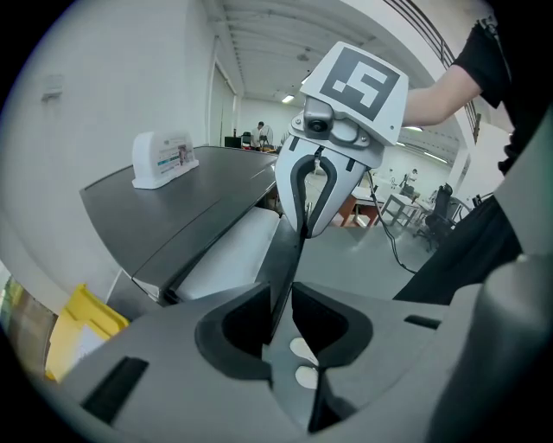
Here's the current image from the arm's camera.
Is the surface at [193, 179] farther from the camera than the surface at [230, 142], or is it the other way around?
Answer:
The surface at [230, 142]
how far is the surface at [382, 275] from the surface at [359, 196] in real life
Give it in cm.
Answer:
Approximately 104 cm
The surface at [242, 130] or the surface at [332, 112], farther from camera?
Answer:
The surface at [242, 130]
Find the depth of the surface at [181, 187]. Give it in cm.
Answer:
Approximately 20 cm
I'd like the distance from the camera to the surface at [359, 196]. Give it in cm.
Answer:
Approximately 156 cm
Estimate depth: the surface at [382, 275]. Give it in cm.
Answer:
Approximately 125 cm
